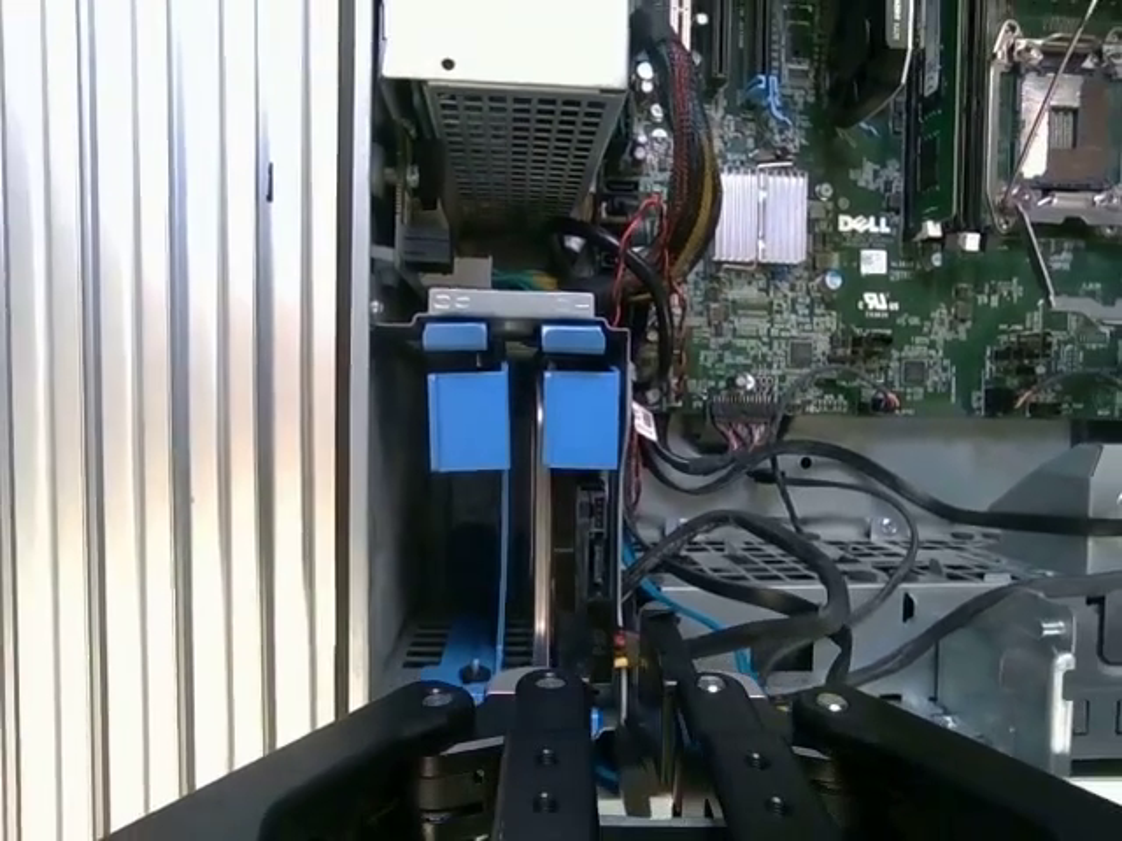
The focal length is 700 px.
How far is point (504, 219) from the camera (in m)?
0.297
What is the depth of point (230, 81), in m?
0.321
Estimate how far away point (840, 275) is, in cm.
32.6
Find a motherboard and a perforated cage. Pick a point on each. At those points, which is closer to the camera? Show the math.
Motherboard: at (968, 289), depth ≈ 34.0 cm
Perforated cage: at (523, 148), depth ≈ 21.5 cm
Compare the depths: 21.5 < 34.0
Closer to the camera: perforated cage
